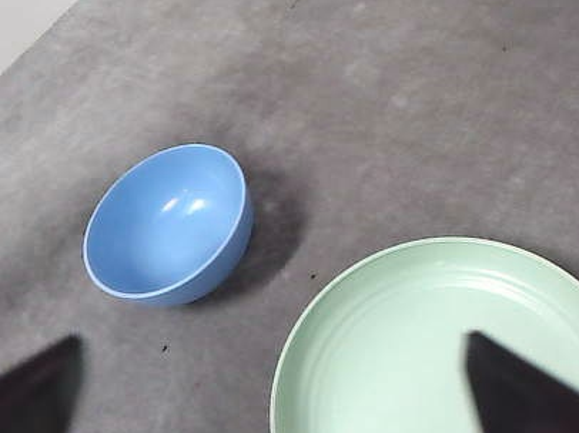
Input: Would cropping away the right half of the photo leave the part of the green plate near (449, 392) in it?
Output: No.
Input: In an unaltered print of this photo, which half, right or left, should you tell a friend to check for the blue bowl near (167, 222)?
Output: Left.
